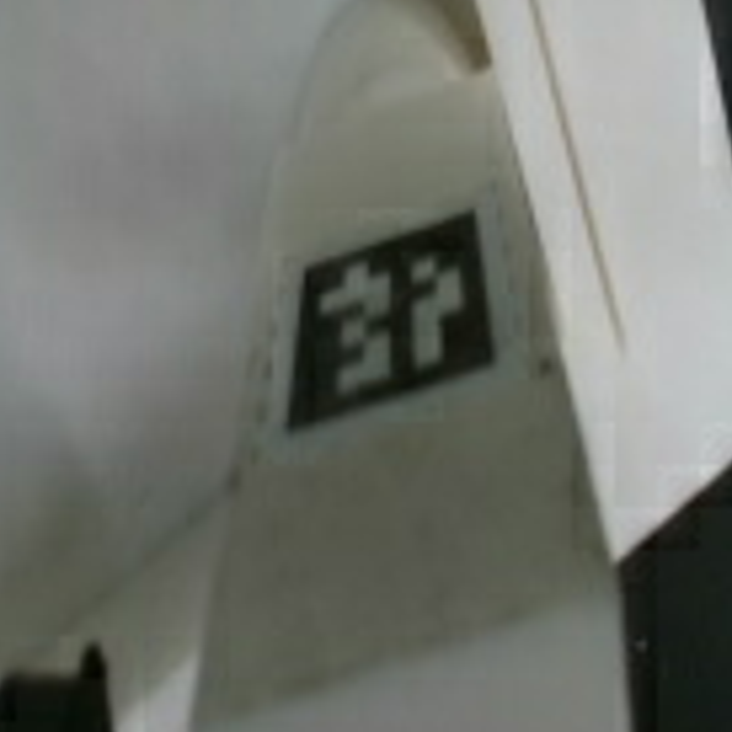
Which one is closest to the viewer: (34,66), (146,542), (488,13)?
(488,13)

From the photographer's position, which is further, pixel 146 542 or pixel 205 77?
pixel 146 542

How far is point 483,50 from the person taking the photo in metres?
0.140

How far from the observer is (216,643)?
0.224 ft

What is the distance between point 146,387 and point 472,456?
0.333 feet

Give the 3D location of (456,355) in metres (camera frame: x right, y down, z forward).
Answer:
(0.009, -0.001, 0.081)

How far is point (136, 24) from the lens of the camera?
0.466ft

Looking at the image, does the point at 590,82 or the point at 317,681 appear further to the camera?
the point at 590,82

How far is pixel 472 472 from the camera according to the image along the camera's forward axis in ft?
0.232

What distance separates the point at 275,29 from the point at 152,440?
0.169ft

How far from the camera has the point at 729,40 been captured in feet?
0.486

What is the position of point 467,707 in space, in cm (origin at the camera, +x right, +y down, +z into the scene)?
(0.7, 1.4, 6.3)

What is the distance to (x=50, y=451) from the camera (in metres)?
0.163

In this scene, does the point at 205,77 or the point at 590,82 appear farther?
the point at 205,77

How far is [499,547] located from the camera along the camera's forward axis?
0.065 meters

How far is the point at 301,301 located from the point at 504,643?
41 mm

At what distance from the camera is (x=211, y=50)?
143 mm

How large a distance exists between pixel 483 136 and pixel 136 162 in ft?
0.225

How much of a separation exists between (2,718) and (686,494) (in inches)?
4.13

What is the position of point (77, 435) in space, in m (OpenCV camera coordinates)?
(-0.054, 0.007, 0.163)

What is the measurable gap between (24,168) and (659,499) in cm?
11.3

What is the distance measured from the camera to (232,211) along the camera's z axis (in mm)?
151

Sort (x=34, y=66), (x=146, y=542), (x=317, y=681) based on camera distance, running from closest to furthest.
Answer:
(x=317, y=681) < (x=34, y=66) < (x=146, y=542)
